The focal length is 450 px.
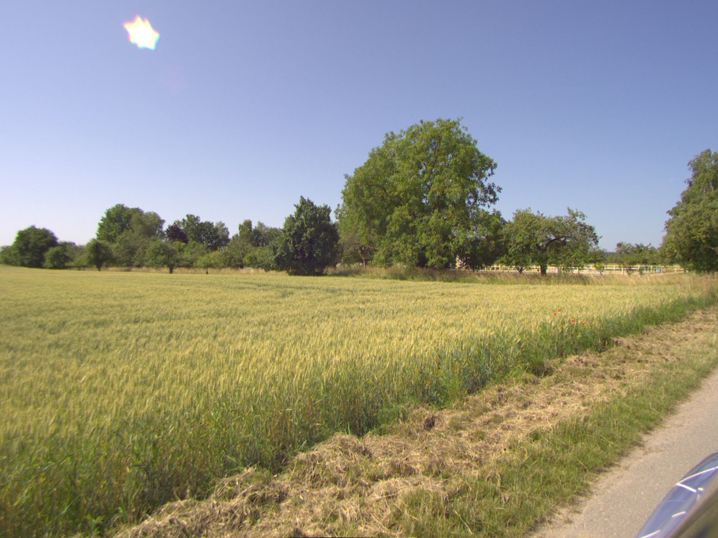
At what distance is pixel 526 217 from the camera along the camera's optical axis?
3589 centimetres

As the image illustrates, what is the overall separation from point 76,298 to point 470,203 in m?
36.6

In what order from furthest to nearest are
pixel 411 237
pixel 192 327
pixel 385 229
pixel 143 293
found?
pixel 385 229
pixel 411 237
pixel 143 293
pixel 192 327

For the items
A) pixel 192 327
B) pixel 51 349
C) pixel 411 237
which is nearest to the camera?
pixel 51 349

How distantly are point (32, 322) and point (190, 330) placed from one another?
484 cm

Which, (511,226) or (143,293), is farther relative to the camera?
(511,226)

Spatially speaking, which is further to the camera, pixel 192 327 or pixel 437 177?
pixel 437 177

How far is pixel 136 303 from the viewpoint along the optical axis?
14612 millimetres

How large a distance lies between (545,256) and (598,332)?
29.0 m

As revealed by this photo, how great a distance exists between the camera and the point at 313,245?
42.8 m

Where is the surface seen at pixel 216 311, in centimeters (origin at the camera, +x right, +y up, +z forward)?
(-376, -108, 1157)

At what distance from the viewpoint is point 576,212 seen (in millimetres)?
35194

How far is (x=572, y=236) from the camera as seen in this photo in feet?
116

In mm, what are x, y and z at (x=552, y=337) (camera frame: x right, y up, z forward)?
(3156, -1081, 7505)

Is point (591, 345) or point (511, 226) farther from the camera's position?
point (511, 226)

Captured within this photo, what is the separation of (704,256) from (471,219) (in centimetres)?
1536

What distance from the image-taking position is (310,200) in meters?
44.1

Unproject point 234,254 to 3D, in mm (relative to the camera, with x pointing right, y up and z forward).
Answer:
(-19256, 2139, 67863)

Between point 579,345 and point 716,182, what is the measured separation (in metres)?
59.7

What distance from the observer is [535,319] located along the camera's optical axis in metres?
8.00

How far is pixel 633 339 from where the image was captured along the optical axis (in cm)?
865

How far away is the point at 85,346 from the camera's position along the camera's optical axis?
6415 mm

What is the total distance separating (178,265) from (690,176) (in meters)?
67.3
